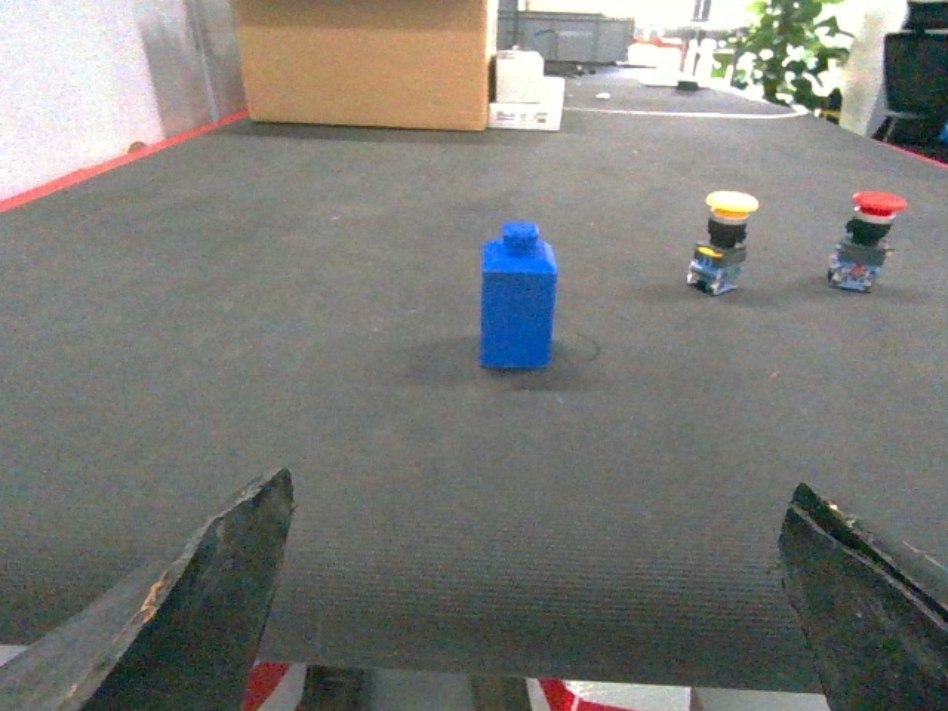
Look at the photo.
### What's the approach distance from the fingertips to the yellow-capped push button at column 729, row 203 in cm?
40

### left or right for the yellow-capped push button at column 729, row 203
right

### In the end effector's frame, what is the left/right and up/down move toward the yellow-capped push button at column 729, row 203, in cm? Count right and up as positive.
(19, -6)

